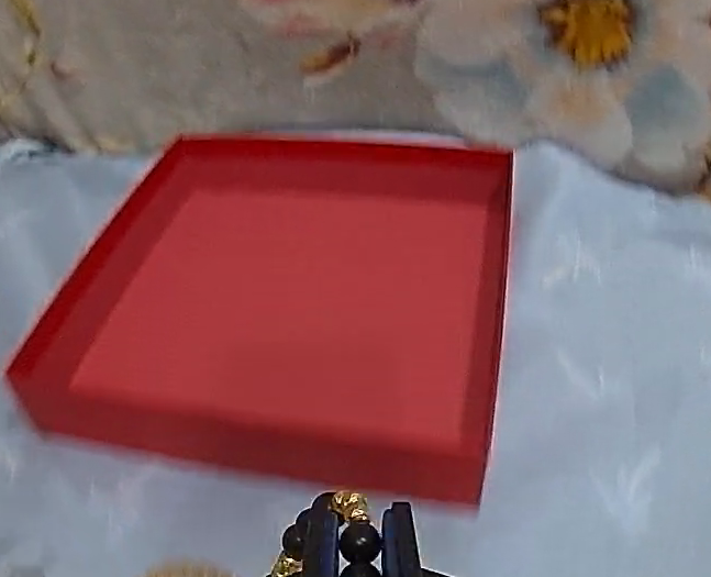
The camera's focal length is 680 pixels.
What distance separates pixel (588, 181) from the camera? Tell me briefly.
47.6 centimetres or so.
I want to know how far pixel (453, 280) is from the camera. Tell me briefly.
41.3 centimetres.
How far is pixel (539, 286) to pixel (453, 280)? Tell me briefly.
They're about 5.3 centimetres apart.
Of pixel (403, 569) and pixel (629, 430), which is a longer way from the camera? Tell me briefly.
My answer is pixel (629, 430).
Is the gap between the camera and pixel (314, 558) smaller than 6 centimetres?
no
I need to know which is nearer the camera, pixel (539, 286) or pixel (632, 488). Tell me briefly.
It's pixel (632, 488).
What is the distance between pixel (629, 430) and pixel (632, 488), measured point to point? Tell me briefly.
About 3.6 centimetres apart.
